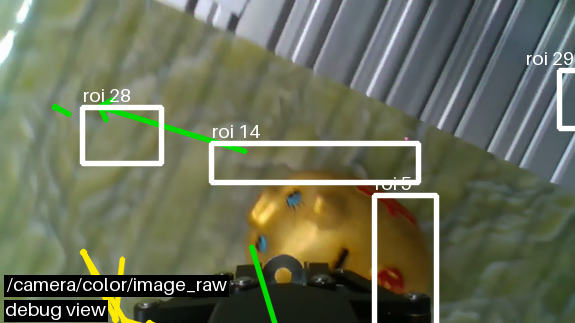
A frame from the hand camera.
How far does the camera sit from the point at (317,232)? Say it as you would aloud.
twenty-nine centimetres
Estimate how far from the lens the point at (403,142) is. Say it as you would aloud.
forty centimetres
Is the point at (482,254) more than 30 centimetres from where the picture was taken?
yes
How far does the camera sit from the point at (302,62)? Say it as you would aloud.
thirty-eight centimetres
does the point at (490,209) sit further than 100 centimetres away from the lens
no
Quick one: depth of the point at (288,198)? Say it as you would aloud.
thirty-two centimetres
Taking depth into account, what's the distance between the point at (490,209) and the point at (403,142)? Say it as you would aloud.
twelve centimetres
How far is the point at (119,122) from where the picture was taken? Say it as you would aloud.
thirty-seven centimetres
